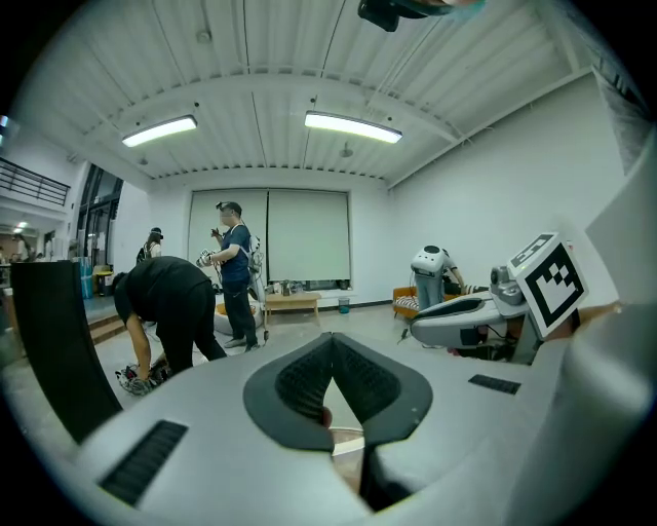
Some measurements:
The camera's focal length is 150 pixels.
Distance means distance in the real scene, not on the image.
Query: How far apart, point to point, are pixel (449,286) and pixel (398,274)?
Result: 1.38 m
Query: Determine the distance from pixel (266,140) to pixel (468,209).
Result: 3.35 m
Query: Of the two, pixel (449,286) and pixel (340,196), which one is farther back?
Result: pixel (340,196)
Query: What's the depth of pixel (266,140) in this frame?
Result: 2.05 m
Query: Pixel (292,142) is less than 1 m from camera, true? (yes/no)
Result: no
